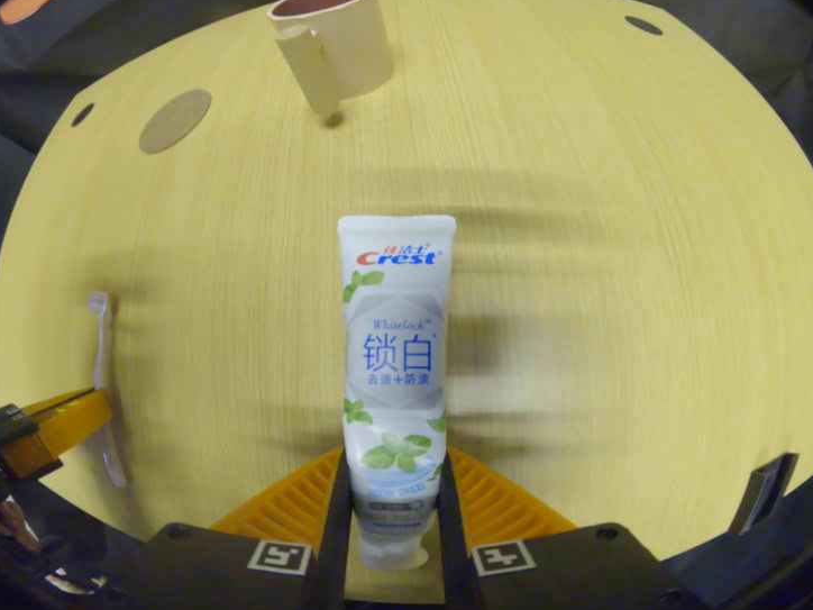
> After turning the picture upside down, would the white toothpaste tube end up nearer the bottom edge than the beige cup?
no
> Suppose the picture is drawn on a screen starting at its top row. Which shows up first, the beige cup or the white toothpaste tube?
the beige cup
